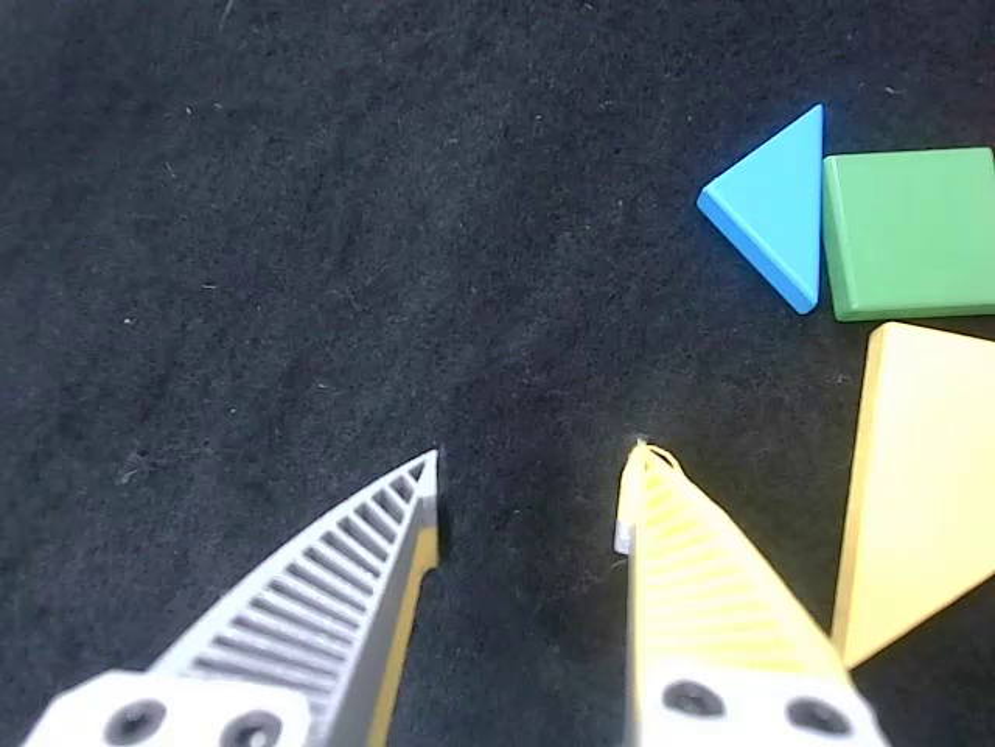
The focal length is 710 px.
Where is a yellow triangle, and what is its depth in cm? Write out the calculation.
Position in the image: (916, 481)
Edges: (909, 631), (946, 331)
Size in the image = sqrt((946 - 909)^2 + (631 - 331)^2) = 302 px
Physical size ≈ 5.8 cm
Distance = focal length * physical size / size in the image = 710 * 5.8 / 302 = 13.6 cm
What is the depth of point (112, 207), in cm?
16.8
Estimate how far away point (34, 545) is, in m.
0.152
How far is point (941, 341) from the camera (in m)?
0.140
